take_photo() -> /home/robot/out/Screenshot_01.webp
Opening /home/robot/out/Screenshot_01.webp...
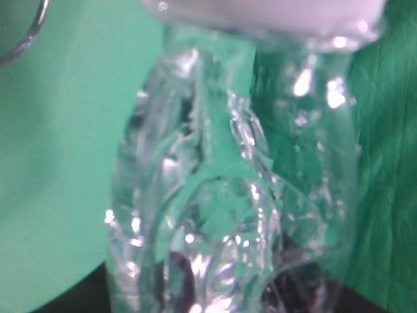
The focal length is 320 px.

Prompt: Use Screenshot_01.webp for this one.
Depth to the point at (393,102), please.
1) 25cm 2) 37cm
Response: 2

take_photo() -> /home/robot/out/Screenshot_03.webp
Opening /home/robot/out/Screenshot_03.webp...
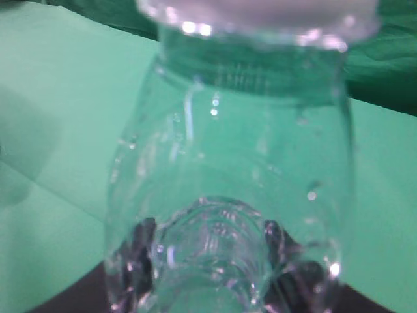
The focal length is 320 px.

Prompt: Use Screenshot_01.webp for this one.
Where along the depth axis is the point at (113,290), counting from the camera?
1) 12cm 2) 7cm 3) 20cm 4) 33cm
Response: 2

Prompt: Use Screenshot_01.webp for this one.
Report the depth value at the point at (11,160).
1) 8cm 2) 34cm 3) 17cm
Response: 3

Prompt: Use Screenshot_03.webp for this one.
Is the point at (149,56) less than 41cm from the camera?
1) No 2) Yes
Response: 1

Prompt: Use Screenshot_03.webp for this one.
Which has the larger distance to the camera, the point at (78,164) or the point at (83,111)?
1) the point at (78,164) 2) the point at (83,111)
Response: 2

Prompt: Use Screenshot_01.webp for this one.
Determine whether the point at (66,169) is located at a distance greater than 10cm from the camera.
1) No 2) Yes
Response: 2

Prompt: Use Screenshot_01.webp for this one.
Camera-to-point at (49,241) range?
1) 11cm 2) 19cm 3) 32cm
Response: 2

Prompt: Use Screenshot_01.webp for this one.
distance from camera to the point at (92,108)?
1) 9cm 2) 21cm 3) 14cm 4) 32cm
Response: 2

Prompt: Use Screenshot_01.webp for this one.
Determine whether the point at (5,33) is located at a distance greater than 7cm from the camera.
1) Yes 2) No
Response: 1

